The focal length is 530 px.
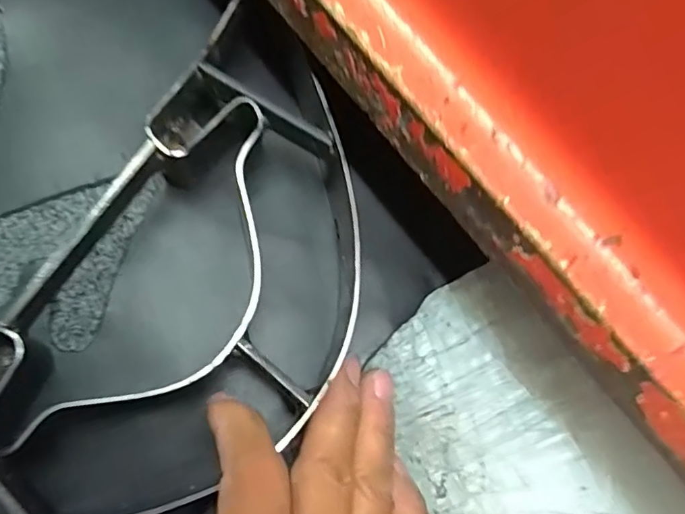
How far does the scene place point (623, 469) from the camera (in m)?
0.24

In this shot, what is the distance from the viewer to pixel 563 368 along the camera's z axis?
0.793ft

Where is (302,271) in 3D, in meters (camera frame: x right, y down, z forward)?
(-0.019, 0.006, 0.232)

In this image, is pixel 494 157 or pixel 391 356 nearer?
pixel 494 157

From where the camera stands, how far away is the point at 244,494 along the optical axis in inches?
6.21

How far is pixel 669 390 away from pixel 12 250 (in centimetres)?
24.3

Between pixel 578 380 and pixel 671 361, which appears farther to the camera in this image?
pixel 578 380

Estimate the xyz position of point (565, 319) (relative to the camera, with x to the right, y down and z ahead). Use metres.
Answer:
(0.070, 0.021, 0.187)

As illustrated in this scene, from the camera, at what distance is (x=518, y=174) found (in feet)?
0.60

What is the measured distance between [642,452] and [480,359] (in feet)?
0.24

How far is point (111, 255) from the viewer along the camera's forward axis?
218 millimetres

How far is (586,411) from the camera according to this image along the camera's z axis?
0.786 feet

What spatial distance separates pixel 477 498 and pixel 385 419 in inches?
2.07

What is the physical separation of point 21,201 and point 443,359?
19.6 centimetres

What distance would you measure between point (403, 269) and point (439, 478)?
87mm

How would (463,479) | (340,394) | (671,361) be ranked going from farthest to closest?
(463,479) > (340,394) > (671,361)

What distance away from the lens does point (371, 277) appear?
23.4 centimetres

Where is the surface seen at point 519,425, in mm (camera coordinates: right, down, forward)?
(71, 71, 234)

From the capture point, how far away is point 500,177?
0.18 meters

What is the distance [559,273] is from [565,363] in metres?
0.08

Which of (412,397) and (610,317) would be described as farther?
(412,397)

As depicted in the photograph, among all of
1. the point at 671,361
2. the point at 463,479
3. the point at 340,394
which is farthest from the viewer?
the point at 463,479

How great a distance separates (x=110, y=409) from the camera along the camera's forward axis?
0.21m
